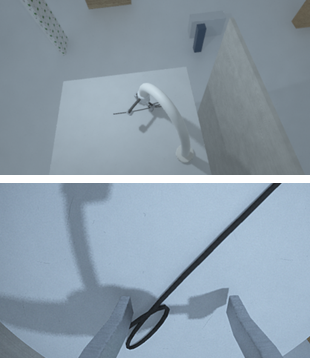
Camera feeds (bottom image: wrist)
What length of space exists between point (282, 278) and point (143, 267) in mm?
145

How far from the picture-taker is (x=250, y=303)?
6.52 inches

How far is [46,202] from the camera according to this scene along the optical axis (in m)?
0.127

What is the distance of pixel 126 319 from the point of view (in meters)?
0.144

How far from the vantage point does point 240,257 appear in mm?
140

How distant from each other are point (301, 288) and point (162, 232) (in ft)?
0.579

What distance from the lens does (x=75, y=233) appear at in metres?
0.139

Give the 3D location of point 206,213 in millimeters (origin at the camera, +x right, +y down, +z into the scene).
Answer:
(39, -44, 124)

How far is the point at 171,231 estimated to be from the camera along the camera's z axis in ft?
0.437

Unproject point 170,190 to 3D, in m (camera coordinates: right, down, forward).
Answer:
(0.011, -0.058, 0.117)

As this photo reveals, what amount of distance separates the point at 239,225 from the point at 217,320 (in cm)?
10.7

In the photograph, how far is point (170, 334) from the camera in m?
0.194

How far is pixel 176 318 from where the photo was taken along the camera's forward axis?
179mm

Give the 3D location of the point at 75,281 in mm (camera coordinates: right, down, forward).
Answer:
(-81, 12, 164)

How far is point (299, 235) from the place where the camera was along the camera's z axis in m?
0.124
